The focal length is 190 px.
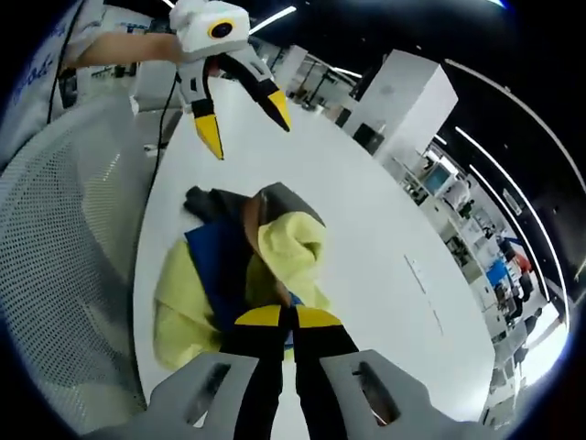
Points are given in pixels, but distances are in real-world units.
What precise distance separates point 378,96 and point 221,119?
3.011 meters

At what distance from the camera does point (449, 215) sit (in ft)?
5.590

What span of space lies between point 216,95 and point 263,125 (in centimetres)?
36.0

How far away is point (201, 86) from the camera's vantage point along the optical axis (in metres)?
0.155

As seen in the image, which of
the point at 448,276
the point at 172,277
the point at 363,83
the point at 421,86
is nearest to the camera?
the point at 172,277

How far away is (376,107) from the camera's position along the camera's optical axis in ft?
8.065

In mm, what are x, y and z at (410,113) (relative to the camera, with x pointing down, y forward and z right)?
(-1546, 2035, 1718)

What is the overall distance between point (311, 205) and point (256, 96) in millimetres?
264

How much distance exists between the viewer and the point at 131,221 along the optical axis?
21.0cm

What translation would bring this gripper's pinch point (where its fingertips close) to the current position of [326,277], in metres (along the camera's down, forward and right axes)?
(0.030, 0.165, 0.047)

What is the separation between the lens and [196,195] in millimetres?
268

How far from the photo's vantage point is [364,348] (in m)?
0.224

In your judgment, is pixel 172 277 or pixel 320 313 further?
pixel 172 277

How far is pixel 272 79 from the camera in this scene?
184 mm

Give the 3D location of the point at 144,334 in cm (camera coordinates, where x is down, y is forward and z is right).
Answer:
(10.9, 12.8, -14.2)

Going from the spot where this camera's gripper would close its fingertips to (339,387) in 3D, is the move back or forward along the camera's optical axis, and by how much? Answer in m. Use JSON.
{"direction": "back", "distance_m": 0.084}

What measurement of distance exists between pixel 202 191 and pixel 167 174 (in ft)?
0.273

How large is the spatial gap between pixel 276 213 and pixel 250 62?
187mm

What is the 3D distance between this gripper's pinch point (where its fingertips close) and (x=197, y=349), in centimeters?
11.1

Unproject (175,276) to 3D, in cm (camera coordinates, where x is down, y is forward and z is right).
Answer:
(5.5, 17.1, -11.7)

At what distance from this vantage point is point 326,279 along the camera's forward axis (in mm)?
291

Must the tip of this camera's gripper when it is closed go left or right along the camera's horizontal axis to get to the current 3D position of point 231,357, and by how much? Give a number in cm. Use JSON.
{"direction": "left", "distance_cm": 3.3}

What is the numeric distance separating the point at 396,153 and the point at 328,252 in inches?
115.57

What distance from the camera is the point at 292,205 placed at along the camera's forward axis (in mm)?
222

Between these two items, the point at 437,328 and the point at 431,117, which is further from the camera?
the point at 431,117

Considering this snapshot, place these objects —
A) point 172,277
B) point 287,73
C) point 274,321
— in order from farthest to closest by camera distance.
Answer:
point 287,73
point 172,277
point 274,321

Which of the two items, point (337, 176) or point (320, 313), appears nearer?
point (320, 313)
